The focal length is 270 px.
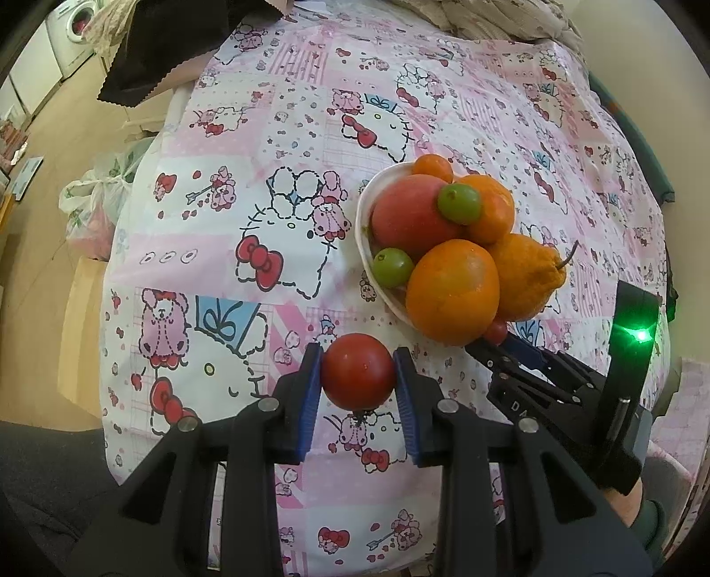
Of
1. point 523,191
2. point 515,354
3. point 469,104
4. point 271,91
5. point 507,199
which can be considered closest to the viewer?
point 515,354

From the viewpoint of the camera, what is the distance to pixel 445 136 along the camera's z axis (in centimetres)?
34.2

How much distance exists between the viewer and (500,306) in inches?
8.29

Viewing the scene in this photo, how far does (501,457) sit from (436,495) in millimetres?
189

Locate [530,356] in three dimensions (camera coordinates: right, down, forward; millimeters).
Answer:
(149, 62, 195)

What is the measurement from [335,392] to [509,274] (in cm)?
17.1

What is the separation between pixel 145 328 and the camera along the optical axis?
16.4 centimetres

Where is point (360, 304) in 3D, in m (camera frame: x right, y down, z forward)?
(0.003, 0.017, 0.232)

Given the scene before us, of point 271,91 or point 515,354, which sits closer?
point 515,354

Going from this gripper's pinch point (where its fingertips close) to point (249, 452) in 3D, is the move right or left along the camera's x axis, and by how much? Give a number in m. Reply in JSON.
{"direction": "left", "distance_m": 0.028}

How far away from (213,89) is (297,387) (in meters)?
0.37

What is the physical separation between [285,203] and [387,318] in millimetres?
141

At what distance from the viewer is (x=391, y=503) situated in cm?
17.6

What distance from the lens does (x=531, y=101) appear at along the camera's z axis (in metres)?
0.50

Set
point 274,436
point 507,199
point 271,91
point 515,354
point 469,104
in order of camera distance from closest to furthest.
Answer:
point 274,436 → point 515,354 → point 507,199 → point 271,91 → point 469,104

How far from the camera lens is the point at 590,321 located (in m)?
0.31

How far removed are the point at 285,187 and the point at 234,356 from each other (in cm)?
16.2

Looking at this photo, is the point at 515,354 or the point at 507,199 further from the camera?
the point at 507,199

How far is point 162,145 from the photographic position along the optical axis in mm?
221

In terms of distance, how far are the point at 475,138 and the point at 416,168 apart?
0.21 m

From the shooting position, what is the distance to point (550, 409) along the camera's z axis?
0.370ft

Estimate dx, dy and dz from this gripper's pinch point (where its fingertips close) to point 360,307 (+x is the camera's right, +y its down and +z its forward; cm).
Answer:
(0.4, -1.5, 10.0)

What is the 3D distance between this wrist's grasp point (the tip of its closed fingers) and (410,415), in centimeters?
5.3

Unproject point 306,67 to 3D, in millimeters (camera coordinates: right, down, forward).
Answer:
(-76, -327, 312)

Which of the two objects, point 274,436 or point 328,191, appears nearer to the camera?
point 274,436

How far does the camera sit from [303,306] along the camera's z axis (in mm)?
211

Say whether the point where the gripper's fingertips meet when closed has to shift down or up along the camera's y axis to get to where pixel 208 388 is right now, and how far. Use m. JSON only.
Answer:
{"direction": "down", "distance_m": 0.044}
